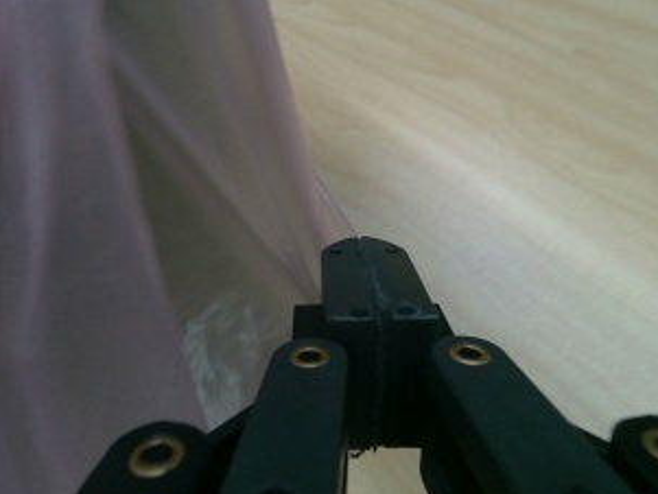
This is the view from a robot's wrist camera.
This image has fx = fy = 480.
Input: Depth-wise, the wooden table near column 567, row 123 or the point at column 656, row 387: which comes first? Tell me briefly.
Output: Pretty sure it's the point at column 656, row 387.
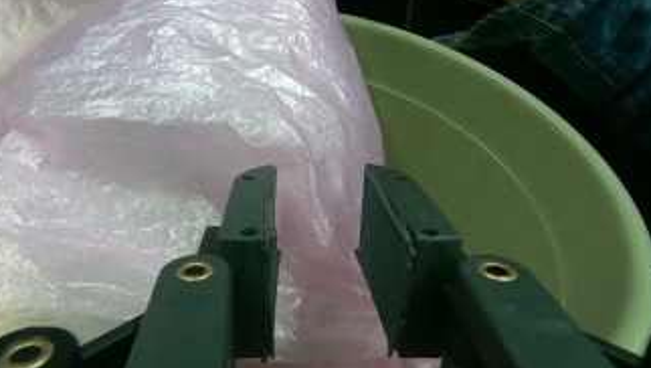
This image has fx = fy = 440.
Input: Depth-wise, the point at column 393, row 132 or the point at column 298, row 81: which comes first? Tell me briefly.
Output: Pretty sure it's the point at column 298, row 81.
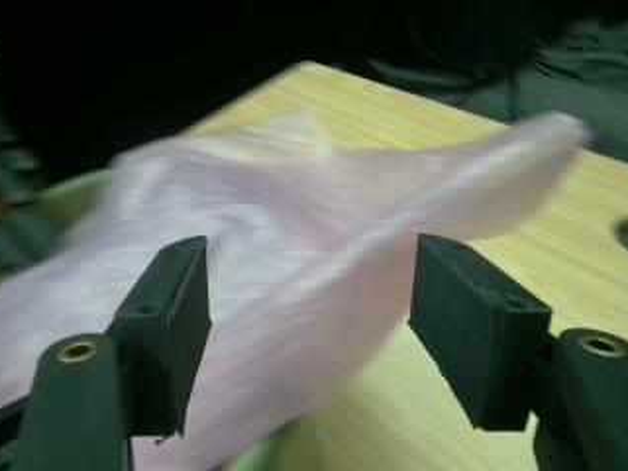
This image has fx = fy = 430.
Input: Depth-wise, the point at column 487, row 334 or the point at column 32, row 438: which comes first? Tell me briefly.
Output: Pretty sure it's the point at column 32, row 438.
